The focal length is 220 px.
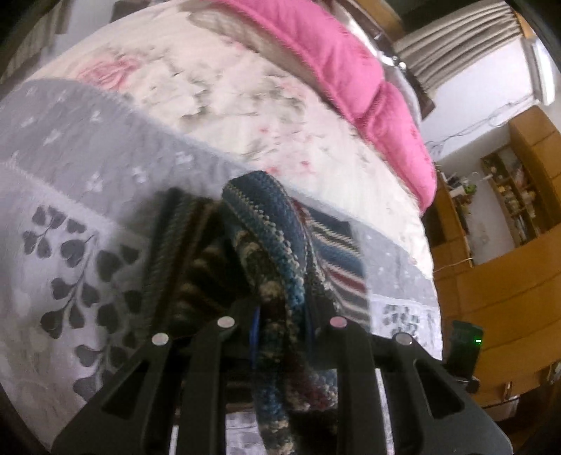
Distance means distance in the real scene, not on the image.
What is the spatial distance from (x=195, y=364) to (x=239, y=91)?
420mm

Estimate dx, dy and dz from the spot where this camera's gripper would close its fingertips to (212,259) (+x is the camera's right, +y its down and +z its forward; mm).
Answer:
(-65, -8, 66)

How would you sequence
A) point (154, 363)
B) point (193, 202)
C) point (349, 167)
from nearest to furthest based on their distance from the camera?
point (154, 363) < point (193, 202) < point (349, 167)

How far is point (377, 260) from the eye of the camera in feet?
1.394

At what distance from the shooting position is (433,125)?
146.9cm

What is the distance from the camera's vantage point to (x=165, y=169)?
22.1 centimetres

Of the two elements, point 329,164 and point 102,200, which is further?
point 329,164

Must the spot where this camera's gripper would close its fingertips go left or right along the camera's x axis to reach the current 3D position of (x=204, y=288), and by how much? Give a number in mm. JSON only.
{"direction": "left", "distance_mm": 70}

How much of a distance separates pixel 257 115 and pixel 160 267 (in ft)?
0.990

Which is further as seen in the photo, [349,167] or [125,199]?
[349,167]

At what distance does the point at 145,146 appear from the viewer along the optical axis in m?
0.204

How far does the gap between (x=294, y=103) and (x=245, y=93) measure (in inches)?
5.53

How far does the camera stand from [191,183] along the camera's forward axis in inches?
9.50

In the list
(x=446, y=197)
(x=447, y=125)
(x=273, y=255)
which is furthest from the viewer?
(x=446, y=197)

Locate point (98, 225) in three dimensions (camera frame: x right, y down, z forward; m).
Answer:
(-0.172, -0.005, 0.149)

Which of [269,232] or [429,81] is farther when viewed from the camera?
[429,81]

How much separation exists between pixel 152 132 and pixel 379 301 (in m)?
0.482

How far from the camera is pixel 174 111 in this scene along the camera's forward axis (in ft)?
0.773

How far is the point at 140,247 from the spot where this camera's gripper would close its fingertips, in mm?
142

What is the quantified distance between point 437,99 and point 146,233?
2089 millimetres

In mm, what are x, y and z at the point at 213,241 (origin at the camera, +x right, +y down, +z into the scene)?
(-70, 11, 214)

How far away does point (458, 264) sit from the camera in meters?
1.453

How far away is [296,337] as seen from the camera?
0.281ft

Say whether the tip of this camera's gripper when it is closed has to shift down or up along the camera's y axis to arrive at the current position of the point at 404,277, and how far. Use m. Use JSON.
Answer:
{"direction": "down", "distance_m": 0.086}

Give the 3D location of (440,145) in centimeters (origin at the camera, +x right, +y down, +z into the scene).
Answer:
(165.2, -88.6, 166.5)

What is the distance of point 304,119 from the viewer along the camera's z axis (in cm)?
42.8

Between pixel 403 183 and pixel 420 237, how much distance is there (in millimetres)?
254
